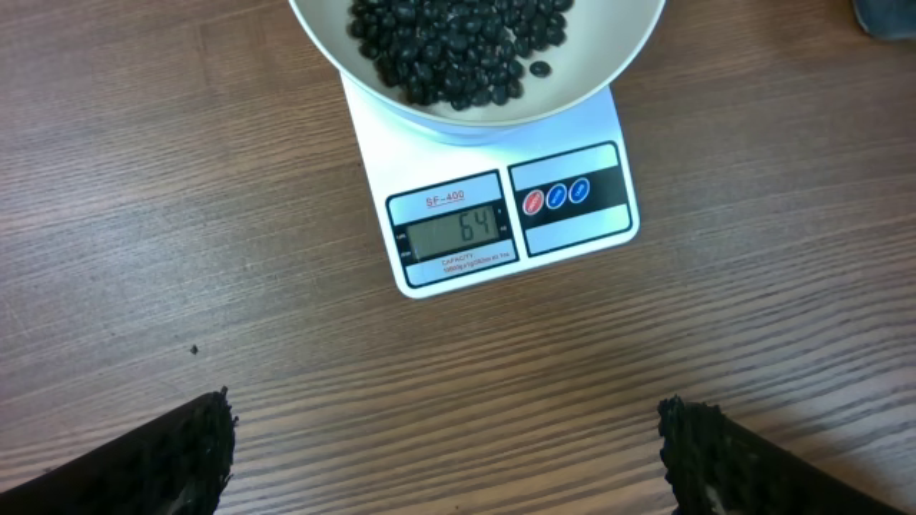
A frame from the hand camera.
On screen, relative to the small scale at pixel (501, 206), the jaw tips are lower.
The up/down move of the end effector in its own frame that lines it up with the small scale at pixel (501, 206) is 2.1 centimetres down.
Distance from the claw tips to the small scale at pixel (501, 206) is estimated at 19.0 centimetres.
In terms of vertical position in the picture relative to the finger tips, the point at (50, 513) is further down.
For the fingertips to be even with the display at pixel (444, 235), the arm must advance 17.8 centimetres.
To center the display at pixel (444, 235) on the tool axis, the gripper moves 0.8 centimetres left and 3.5 centimetres down.
